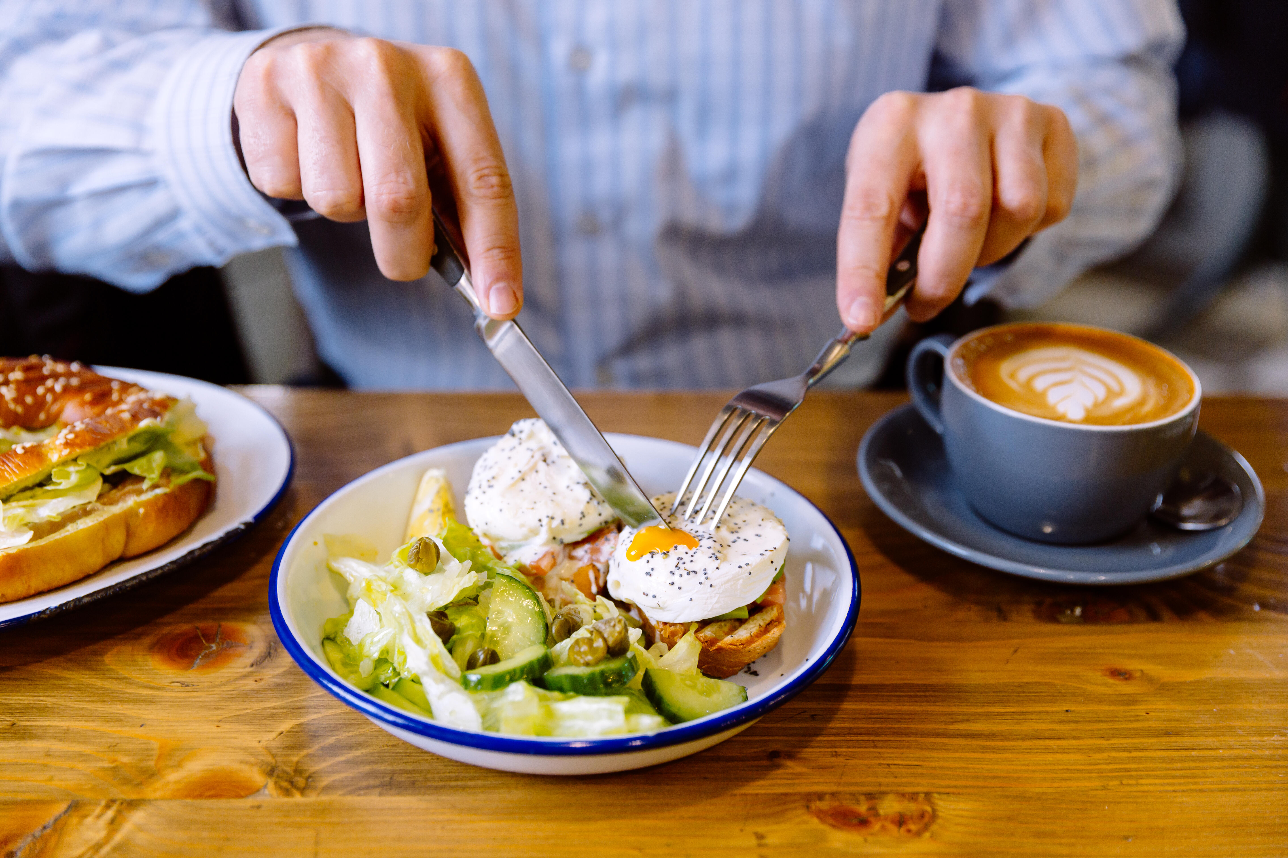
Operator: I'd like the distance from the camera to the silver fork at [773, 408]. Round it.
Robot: 39 centimeters
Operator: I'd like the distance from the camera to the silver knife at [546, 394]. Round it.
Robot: 37 centimeters
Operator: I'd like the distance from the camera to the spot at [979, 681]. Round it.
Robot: 36 centimeters
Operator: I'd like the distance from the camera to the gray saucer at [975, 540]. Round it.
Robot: 42 centimeters
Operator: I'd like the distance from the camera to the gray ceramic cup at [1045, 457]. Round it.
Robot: 39 centimeters
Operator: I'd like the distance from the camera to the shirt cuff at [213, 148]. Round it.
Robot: 48 centimeters
